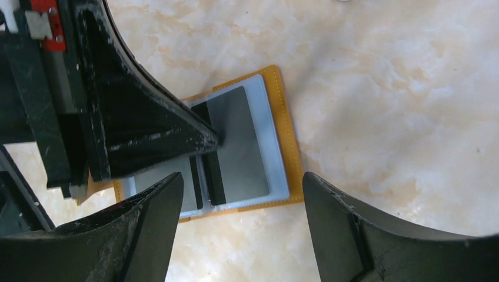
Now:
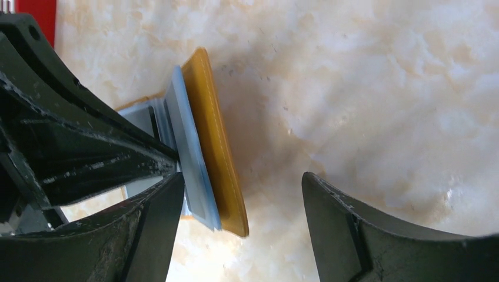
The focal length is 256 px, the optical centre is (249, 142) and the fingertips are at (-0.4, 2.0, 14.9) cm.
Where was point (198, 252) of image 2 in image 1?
[203, 251]
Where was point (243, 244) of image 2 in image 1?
[247, 237]
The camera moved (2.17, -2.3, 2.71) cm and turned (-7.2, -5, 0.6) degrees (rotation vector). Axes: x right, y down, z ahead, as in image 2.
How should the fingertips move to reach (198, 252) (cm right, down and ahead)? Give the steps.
Match in image 1: (203, 251)
Lens distortion: small
With the camera's turn undone = (203, 251) rotated by (7.2, 5, -0.6) degrees = (228, 214)
Parallax in y = 214 − 252 = -38 px
Pixels from centre = 214 − 142 = 72 px
Depth = (focal length × move down − pixels from centre × move ahead) ÷ parallax = (256 × (-2.3) − 72 × 2.71) ÷ (-38) = (-588.8 − 195.12) ÷ (-38) = -783.92 ÷ (-38) = 20.6 cm
Right of the camera ≈ -4.2 cm
Down from the camera ≈ 9.0 cm
Offset = (right, down, depth) − fingertips = (-4.2, 9.0, 20.6) − (-0.4, 2.0, 14.9) = (-3.8, 7.0, 5.7) cm
Would closing now pinch that exact spot? no
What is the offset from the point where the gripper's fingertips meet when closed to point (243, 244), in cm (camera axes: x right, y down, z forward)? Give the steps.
Match in image 1: (247, 237)
Lens distortion: small
With the camera's turn undone = (247, 237) rotated by (7.2, 5, -0.6) degrees = (270, 202)
Parallax in y = 202 − 244 = -42 px
Pixels from centre = 202 − 142 = 60 px
Depth = (focal length × move down − pixels from centre × move ahead) ÷ parallax = (256 × (-2.3) − 60 × 2.71) ÷ (-42) = (-588.8 − 162.6) ÷ (-42) = -751.4 ÷ (-42) = 17.9 cm
Right of the camera = (x − centre x) × depth ÷ focal length = (243 − 249) × 17.9 ÷ 256 = -0.4 cm
Down from the camera = (y − centre y) × depth ÷ focal length = (244 − 142) × 17.9 ÷ 256 = 7.1 cm
Offset = (right, down, depth) − fingertips = (-0.4, 7.1, 17.9) − (-0.4, 2.0, 14.9) = (0.0, 5.1, 3.0) cm
Would closing now pinch that exact spot? no
